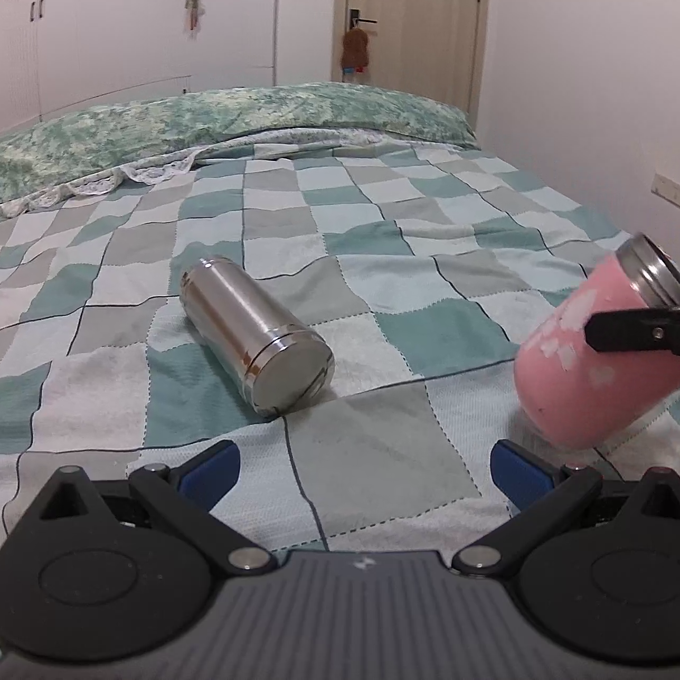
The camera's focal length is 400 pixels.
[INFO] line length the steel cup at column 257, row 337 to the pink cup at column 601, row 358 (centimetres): 19.2
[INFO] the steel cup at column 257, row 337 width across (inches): 2.3
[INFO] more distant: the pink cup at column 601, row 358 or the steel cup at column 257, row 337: steel cup
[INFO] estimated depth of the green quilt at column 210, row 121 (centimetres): 75.9
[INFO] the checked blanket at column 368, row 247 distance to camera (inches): 17.6
